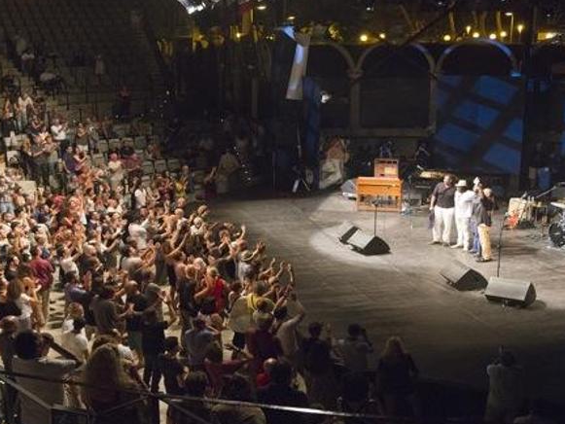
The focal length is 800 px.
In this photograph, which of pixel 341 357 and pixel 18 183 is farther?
pixel 18 183

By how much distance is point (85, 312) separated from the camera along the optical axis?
965 cm

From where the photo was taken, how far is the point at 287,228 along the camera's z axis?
1779 cm

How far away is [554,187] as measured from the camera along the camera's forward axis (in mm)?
19252

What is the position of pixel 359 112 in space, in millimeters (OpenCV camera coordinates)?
(2268, -2949, 23747)

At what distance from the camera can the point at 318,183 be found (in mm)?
22023

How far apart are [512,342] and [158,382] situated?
17.1 feet

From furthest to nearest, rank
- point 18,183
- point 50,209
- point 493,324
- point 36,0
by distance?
1. point 36,0
2. point 18,183
3. point 50,209
4. point 493,324

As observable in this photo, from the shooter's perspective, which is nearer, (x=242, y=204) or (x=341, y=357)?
(x=341, y=357)

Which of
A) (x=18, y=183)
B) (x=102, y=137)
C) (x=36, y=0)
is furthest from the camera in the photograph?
(x=36, y=0)

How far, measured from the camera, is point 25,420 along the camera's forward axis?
6.32 meters

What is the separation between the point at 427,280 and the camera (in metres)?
13.9

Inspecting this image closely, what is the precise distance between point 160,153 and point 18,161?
4754 mm

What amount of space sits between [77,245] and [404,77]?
43.7 ft

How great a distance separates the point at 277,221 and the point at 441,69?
748 centimetres

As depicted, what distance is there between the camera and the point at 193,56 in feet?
93.5

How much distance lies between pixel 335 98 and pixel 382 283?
1090 cm

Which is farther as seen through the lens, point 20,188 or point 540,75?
point 540,75

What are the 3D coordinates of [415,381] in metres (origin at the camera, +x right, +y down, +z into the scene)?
(1.31, 1.67, 7.97)

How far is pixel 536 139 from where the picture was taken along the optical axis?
22.3m

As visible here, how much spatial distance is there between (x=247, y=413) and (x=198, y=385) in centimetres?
56

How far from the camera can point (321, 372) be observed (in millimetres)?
7485

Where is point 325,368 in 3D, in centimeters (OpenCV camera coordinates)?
(40, 146, 749)
